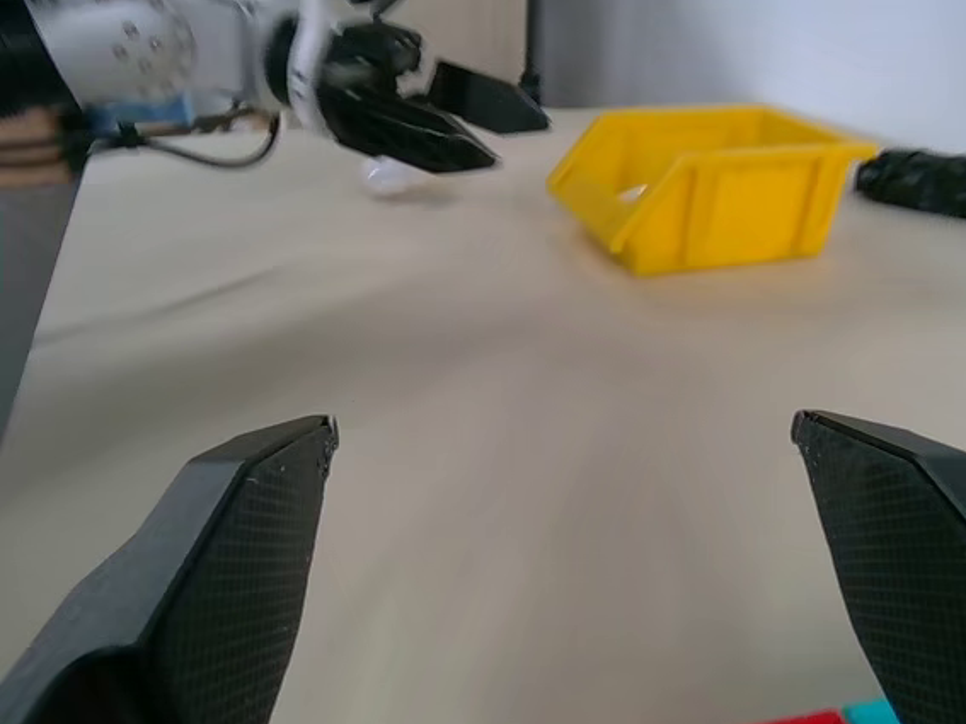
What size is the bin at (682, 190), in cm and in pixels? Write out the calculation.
True size ≈ 19.5 cm
Endpoints: (554, 195), (842, 185)
Size in the image = √((842 - 554)² + (195 - 185)²) = 288 px
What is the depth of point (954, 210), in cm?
57.4
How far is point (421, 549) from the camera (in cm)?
23.5
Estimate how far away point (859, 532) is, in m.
0.084
